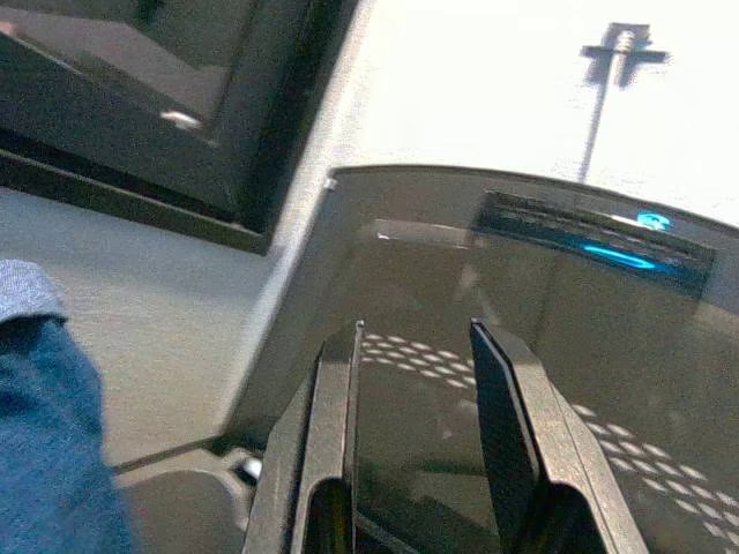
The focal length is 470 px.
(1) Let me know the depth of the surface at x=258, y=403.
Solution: 403mm
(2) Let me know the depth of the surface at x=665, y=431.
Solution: 295mm
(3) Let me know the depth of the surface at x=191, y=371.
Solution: 591mm
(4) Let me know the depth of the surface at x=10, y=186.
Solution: 372mm
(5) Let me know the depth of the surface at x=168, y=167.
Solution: 501mm
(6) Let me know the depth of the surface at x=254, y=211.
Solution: 597mm
